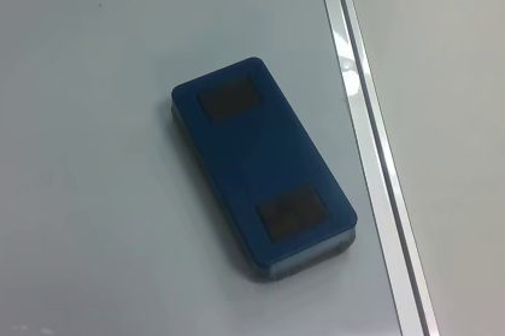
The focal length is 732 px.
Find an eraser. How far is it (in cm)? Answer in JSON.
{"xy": [262, 166], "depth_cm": 36.4}
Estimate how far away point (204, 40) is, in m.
0.45
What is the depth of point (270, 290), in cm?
35.5
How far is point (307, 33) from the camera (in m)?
0.46
